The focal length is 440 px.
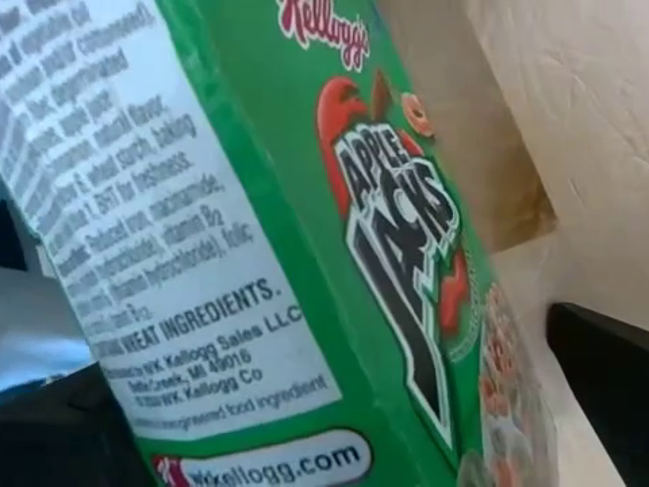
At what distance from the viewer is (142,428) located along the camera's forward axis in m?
0.058

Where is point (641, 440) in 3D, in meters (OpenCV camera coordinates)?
(0.057, 0.036, 0.075)

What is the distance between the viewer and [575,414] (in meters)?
0.096

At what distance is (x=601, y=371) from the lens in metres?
0.084

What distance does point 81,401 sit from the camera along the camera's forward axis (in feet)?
0.203

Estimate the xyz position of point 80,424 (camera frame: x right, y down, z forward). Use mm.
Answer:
(-31, 23, 57)

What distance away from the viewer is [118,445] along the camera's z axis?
64 mm

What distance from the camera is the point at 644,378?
2.91 inches

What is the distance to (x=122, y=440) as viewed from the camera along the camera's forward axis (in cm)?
6.4

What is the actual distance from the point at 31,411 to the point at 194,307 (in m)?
0.028

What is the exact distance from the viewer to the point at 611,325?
0.085 meters

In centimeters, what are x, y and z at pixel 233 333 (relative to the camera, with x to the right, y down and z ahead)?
(-1.0, 1.0, 4.9)

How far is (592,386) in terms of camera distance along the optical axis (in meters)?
0.087
